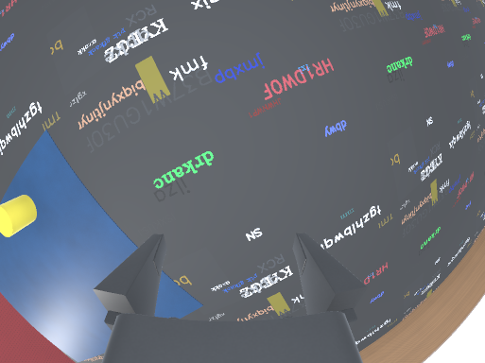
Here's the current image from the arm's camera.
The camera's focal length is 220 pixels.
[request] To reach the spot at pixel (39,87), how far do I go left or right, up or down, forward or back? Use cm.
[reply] left: 18.8 centimetres, up: 9.1 centimetres, forward: 9.1 centimetres
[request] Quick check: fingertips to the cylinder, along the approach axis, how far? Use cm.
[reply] approximately 2.8 centimetres
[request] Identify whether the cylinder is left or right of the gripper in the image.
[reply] left
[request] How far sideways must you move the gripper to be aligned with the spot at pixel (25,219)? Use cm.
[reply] left: 20.6 centimetres
